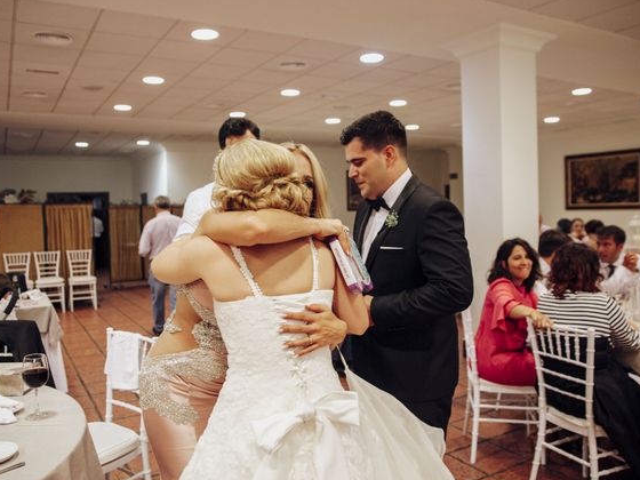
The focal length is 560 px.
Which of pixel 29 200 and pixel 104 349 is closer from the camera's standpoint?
pixel 104 349

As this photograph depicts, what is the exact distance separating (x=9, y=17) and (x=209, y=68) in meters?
2.03

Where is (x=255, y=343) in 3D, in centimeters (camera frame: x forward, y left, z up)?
(150, 17, -28)

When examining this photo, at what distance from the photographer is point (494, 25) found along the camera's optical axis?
15.1ft

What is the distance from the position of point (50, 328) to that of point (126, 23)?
271cm

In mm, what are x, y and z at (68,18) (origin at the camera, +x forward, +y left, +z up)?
(4146, 1892, 1660)

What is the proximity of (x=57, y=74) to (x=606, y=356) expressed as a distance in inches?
222

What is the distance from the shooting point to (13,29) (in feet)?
14.3

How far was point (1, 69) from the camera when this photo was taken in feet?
18.3

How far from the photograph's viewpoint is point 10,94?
6763 mm

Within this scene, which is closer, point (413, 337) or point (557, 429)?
point (413, 337)

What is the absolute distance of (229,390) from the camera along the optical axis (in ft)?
5.01

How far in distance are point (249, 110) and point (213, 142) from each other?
3971mm

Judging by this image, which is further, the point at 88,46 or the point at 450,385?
the point at 88,46

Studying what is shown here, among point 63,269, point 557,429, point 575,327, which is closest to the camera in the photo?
point 575,327

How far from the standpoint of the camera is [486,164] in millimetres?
4812

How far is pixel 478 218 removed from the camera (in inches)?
193

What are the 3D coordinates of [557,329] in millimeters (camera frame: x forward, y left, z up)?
(2978, -1238, -468)

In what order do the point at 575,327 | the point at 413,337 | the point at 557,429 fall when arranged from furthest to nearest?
the point at 557,429 → the point at 575,327 → the point at 413,337

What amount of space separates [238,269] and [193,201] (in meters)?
1.62

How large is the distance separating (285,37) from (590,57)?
3192 mm

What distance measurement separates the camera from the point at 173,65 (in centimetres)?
563

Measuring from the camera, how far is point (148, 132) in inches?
407
